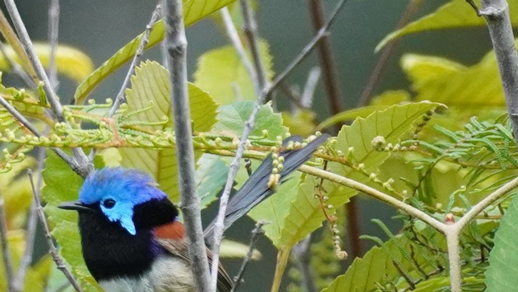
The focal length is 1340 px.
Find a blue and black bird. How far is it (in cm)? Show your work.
Location: (154, 237)
Edge pixels: (89, 268), (325, 138)
Span in the image = √((325 - 89)² + (268 - 138)²) = 269 px
Real span ≈ 9.5 cm
Distance = focal length · real span / span in the image = 1340 · 9.5 / 269 = 47.3 cm
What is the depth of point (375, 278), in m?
0.37
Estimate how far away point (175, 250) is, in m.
0.48
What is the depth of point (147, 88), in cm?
39.6
